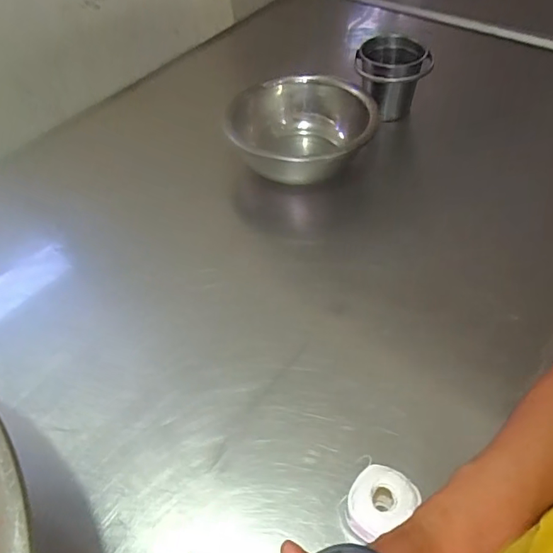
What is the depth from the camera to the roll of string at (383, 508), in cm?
55.3
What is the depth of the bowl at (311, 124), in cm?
97.4
